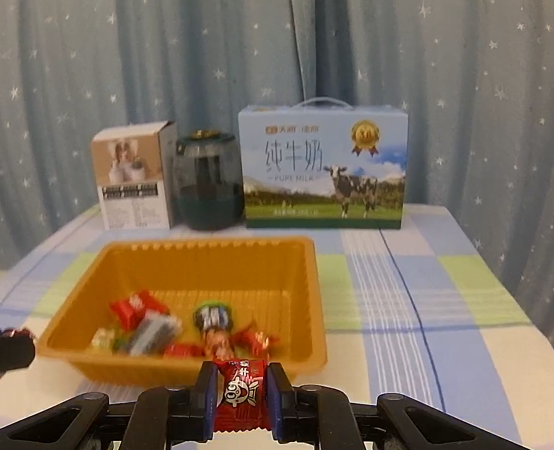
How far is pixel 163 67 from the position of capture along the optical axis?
2.514ft

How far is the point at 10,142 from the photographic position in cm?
82.7

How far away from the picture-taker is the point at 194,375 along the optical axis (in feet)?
0.995

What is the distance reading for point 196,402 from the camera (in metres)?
0.088

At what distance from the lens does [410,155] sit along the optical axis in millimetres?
788

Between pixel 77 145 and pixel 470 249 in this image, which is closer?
pixel 470 249

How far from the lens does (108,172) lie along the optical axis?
0.630m

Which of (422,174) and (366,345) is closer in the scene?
(366,345)

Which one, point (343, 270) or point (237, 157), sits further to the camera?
point (237, 157)

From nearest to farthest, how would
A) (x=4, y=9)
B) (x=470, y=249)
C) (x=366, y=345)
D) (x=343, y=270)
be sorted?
(x=366, y=345) < (x=343, y=270) < (x=470, y=249) < (x=4, y=9)

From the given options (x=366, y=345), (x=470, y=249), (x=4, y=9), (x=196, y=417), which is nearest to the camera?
(x=196, y=417)

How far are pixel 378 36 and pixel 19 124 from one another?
2.960 feet

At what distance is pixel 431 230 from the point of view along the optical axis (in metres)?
0.643

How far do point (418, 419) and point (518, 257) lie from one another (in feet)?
3.463

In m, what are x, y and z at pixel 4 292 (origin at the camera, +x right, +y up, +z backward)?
(-0.440, -0.095, -0.482)

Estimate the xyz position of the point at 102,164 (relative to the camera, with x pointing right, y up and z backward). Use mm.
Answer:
(-313, 119, -625)

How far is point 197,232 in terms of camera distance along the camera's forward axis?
2.160 ft

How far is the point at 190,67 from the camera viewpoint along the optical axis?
2.597 ft

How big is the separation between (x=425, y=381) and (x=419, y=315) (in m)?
0.107

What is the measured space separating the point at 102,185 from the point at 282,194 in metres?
0.330

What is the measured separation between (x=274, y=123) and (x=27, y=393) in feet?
1.696

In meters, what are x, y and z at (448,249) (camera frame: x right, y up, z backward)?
(0.286, -0.033, -0.576)

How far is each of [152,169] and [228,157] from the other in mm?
136
